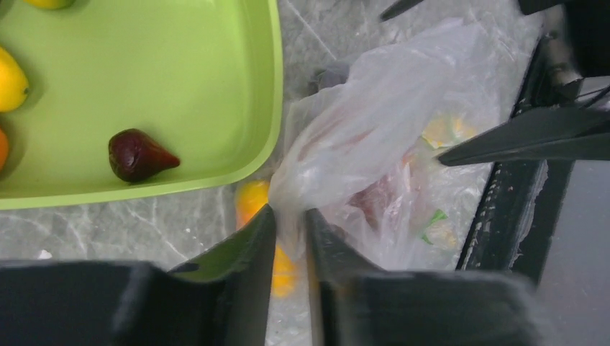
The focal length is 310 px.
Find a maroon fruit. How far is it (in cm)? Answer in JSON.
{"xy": [140, 158], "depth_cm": 28.8}
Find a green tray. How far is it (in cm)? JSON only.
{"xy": [162, 66], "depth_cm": 34.3}
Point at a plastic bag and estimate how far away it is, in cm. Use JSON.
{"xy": [350, 173], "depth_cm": 15.8}
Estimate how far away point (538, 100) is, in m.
0.455
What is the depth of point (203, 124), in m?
0.347
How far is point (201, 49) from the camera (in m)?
0.355
